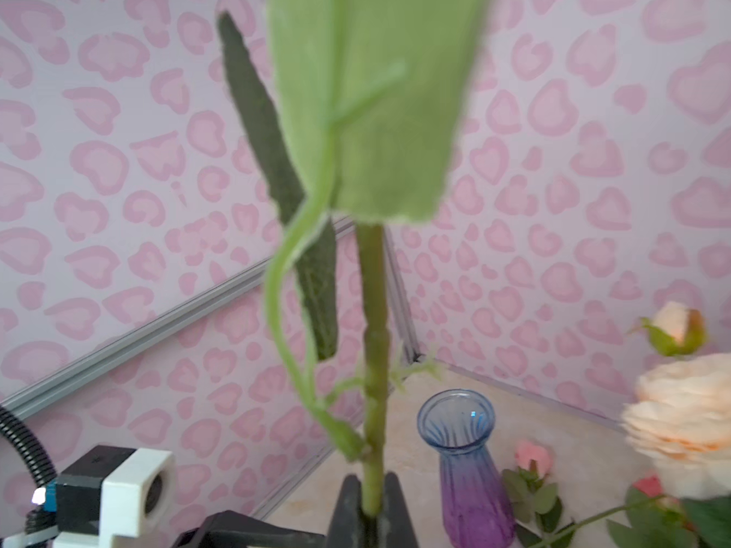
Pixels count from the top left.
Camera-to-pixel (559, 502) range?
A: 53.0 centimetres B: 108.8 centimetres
A
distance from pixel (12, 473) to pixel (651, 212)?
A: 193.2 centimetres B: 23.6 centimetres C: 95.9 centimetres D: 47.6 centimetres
C
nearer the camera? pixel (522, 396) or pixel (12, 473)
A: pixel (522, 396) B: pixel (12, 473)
B
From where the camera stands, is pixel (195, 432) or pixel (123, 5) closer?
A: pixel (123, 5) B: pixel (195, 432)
A
